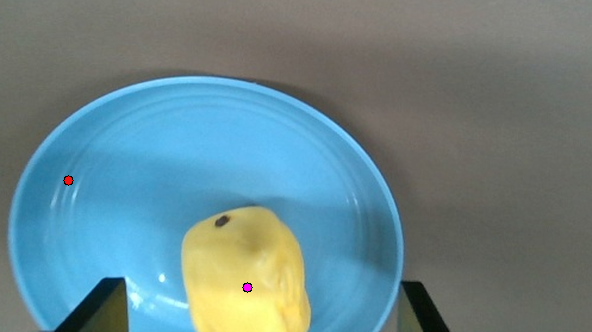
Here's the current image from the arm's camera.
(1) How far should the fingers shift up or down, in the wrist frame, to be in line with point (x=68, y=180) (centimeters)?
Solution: To line the gripper up with point (x=68, y=180) in its own frame, it must move 2.3 centimeters up.
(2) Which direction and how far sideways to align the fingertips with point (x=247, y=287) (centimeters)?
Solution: Relative to the jaws, the side-to-side position of point (x=247, y=287) is 1.2 centimeters left.
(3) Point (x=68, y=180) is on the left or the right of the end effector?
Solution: Aligning the TCP with point (x=68, y=180) requires a shift to the left.
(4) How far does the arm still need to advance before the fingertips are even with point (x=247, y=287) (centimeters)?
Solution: Along the gripper's pointing direction, point (x=247, y=287) lies ahead of the fingertips by 4.3 centimeters.
